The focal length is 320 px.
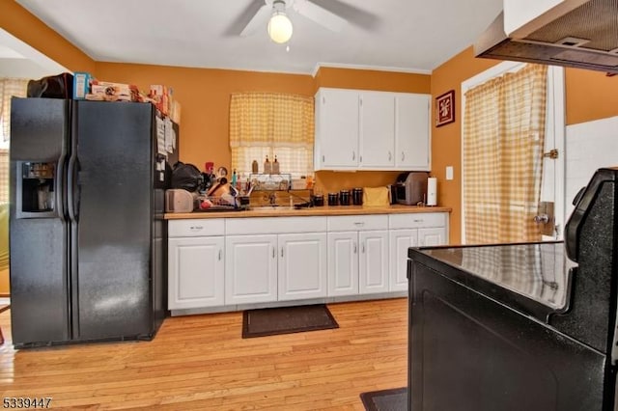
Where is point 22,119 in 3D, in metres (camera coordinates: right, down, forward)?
(-1.94, -0.59, 2.15)

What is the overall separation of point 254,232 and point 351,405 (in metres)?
1.56

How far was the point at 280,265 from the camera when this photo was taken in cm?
283

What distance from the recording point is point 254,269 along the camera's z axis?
2789mm

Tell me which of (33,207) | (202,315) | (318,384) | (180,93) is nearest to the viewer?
(318,384)

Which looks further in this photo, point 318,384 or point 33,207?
point 33,207

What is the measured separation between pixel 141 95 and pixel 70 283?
1.46 m

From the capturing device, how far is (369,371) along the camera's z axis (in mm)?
1940

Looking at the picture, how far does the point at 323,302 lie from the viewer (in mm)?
3018

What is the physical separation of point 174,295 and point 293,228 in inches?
45.0

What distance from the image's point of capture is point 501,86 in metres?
2.46

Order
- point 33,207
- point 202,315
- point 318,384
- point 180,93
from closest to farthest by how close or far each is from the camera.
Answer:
1. point 318,384
2. point 33,207
3. point 202,315
4. point 180,93

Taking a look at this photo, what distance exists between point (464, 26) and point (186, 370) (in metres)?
3.26

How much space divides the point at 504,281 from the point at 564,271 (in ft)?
0.71

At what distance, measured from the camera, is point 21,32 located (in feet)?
7.63

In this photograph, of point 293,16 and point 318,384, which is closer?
point 318,384

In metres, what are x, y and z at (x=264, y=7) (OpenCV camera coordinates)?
(-0.29, -1.29, 2.06)

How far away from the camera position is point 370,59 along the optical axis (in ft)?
10.7

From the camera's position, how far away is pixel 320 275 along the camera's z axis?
291 centimetres

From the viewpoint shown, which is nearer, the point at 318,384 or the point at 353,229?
the point at 318,384

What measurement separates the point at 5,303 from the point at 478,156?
4603mm

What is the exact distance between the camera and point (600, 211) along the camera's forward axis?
521 mm

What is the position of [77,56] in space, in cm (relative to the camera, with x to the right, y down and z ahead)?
(-216, -139, 296)
